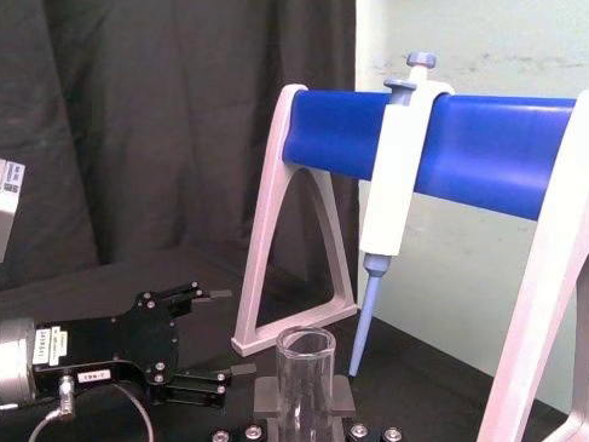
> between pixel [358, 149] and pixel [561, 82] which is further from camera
pixel [561, 82]
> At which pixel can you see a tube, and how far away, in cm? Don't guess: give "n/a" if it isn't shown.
[306, 406], 14 centimetres
